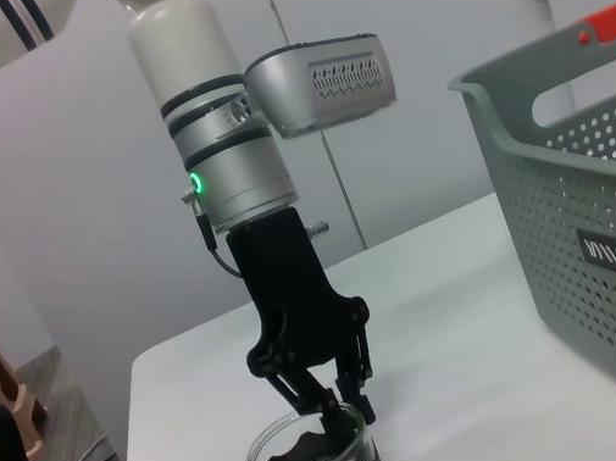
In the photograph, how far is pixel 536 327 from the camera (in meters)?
0.55

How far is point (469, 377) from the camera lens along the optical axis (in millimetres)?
519

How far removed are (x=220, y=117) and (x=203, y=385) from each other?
31.5 cm

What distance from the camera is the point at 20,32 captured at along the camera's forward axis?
443 mm

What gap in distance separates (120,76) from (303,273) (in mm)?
530

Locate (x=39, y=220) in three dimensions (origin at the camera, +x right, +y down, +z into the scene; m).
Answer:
(-0.325, -0.012, 0.924)

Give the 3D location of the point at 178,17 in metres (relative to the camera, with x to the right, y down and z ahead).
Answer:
(-0.078, -0.129, 0.459)

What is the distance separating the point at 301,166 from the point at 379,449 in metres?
0.51

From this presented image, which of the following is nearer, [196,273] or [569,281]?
[569,281]

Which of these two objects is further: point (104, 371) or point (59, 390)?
point (59, 390)

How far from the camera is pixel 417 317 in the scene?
63.9 centimetres

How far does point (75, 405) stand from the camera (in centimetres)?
263.8

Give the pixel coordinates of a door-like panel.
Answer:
[438,78]

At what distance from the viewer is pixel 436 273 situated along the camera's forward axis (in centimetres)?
71.0

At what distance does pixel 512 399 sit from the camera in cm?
47.5

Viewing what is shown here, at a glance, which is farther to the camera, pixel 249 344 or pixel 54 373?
pixel 54 373

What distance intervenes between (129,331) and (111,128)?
10.29 inches

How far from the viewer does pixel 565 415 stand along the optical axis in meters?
0.44
